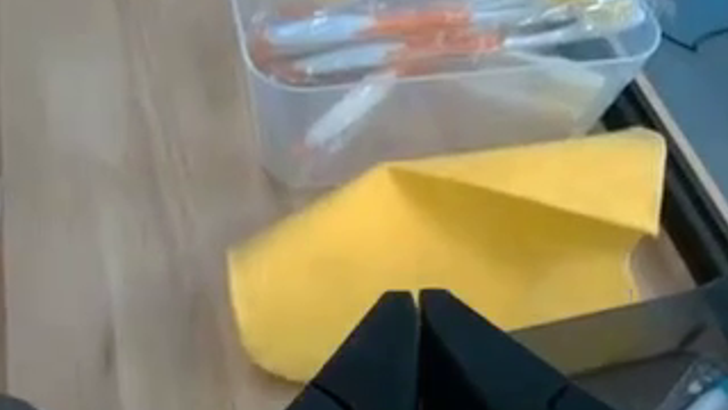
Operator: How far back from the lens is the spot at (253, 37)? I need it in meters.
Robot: 0.389 meters.
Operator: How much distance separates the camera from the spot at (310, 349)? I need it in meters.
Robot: 0.310 meters.
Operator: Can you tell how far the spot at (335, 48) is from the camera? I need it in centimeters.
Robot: 38.9 centimeters.
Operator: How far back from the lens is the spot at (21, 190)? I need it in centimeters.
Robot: 35.0 centimeters.
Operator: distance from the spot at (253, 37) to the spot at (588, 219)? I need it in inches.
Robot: 7.6 inches.
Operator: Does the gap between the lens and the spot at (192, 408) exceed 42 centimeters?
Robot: No.
